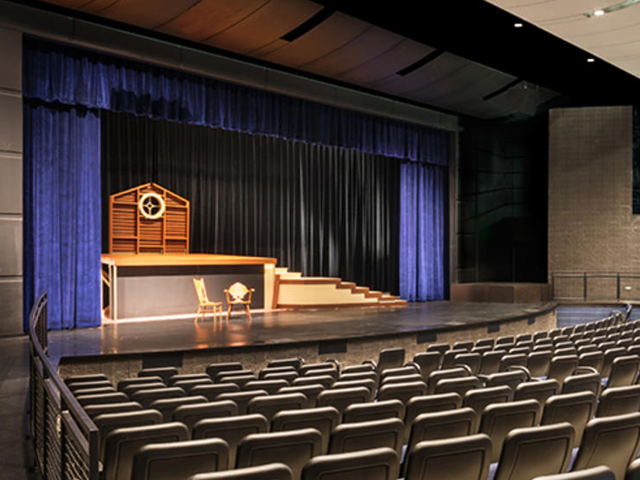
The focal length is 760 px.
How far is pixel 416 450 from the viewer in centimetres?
272

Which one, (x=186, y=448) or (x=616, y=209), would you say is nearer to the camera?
(x=186, y=448)

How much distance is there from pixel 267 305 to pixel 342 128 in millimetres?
4211

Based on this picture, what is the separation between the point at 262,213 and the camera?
59.1ft

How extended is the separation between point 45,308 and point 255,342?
7.90 feet

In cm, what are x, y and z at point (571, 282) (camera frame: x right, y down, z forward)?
(657, 111, 1916)

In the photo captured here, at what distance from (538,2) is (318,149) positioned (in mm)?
9516

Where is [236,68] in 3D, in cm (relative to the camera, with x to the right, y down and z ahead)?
(-145, -315, 1451)

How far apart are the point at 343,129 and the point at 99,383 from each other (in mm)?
11599

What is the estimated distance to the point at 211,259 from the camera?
14753mm

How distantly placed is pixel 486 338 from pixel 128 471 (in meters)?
9.97

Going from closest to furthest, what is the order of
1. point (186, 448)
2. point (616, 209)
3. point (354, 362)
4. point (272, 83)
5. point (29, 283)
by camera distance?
point (186, 448), point (354, 362), point (29, 283), point (272, 83), point (616, 209)

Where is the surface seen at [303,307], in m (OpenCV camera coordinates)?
(-0.29, 1.41, 16.20)

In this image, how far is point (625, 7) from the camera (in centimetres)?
1004

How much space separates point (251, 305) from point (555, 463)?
12444mm

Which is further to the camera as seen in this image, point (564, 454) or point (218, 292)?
point (218, 292)

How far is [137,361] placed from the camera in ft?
29.9

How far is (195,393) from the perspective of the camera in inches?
209

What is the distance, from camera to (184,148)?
16780 mm

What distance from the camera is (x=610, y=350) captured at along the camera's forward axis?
6.48m

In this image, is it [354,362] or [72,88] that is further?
[72,88]

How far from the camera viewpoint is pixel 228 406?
4.21 metres

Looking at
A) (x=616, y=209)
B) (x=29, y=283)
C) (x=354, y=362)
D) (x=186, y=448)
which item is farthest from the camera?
(x=616, y=209)
